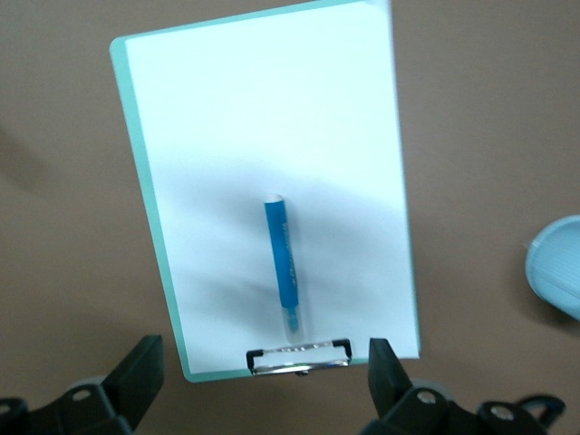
remaining stroke from the fingertips to the blue marker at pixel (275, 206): 5.2 inches
